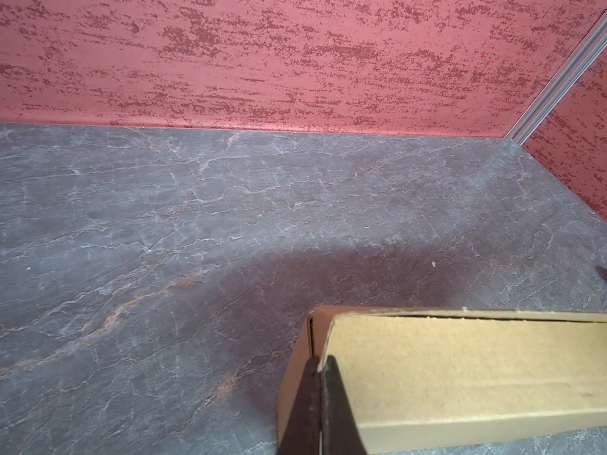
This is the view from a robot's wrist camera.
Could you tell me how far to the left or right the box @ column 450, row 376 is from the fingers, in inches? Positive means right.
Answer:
+2.2
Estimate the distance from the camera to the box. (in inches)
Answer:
4.2
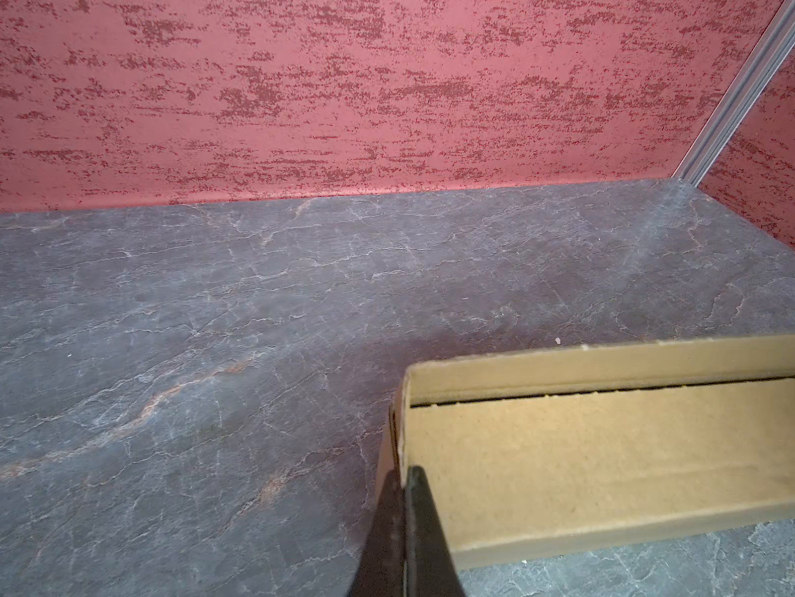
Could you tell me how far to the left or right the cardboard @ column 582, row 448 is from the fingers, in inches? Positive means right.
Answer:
+2.3
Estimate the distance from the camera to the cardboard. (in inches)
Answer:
4.3
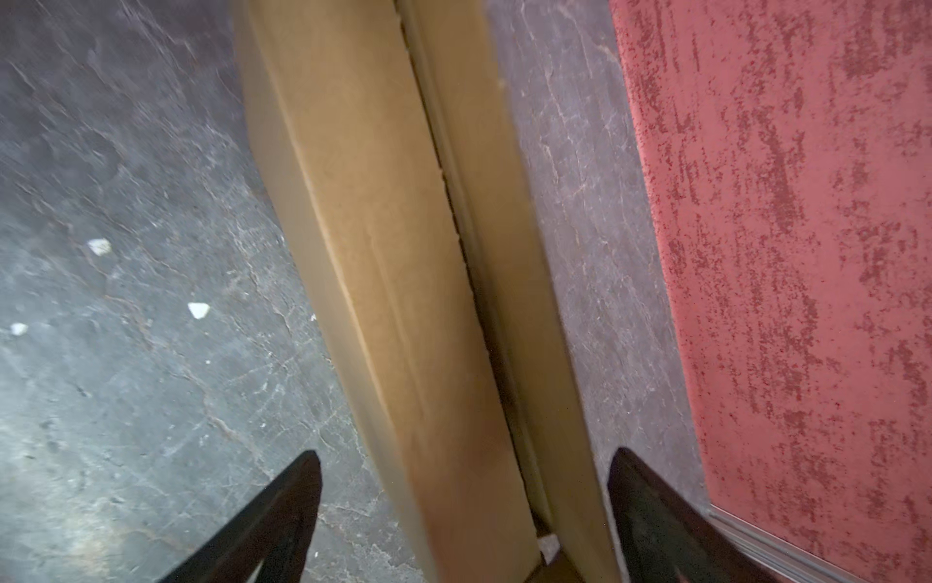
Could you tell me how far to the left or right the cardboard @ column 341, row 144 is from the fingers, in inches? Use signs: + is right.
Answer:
-1.1
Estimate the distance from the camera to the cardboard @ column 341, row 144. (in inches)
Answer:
3.2
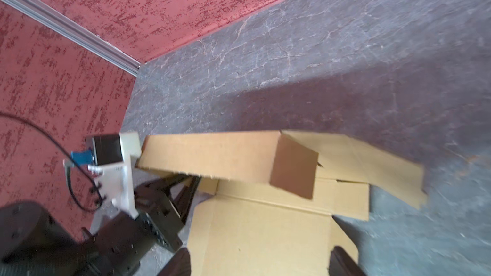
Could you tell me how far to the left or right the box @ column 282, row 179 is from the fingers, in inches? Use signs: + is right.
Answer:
+0.8
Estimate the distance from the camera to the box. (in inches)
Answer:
6.1
